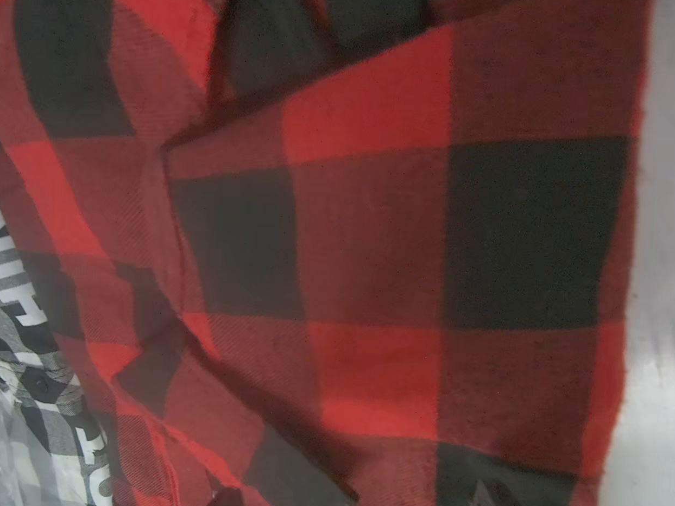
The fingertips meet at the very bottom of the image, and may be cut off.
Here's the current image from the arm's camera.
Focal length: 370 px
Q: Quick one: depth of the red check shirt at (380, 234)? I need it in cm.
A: 10.1 centimeters
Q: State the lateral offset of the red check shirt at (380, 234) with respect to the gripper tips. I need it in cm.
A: right 1.3 centimeters
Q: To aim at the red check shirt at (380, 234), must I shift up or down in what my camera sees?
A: up
